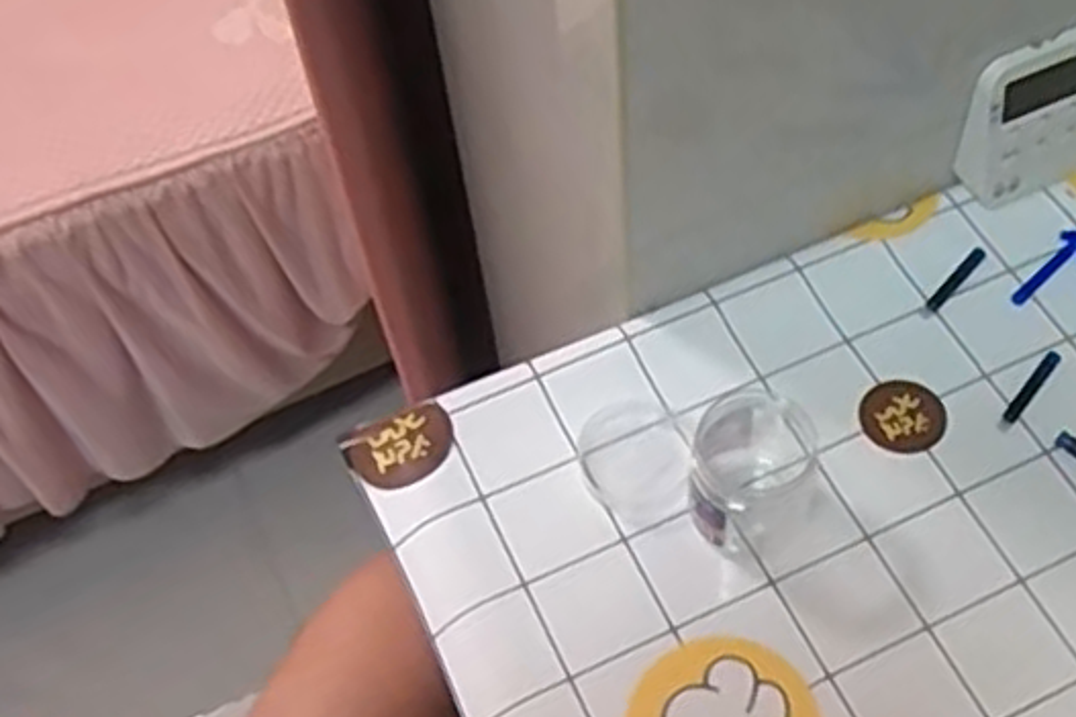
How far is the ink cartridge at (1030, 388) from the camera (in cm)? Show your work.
Edges: (1057, 351), (1003, 425)
Physical size ~ 4.3 cm
Apparent size = sqrt((1057 - 1003)**2 + (425 - 351)**2) = 92 px
Focal length ~ 1180 px
Depth = focal length * physical size / apparent size = 1180 * 4.3 / 92 = 55.2 cm
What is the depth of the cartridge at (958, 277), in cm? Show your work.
Edges: (984, 249), (925, 314)
Physical size ~ 4.4 cm
Apparent size = sqrt((984 - 925)**2 + (314 - 249)**2) = 88 px
Depth = focal length * physical size / apparent size = 1180 * 4.4 / 88 = 59.0 cm
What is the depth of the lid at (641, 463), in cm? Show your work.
Edges: (636, 399), (635, 527)
Physical size ~ 5.9 cm
Apparent size = sqrt((636 - 635)**2 + (527 - 399)**2) = 128 px
Depth = focal length * physical size / apparent size = 1180 * 5.9 / 128 = 54.4 cm
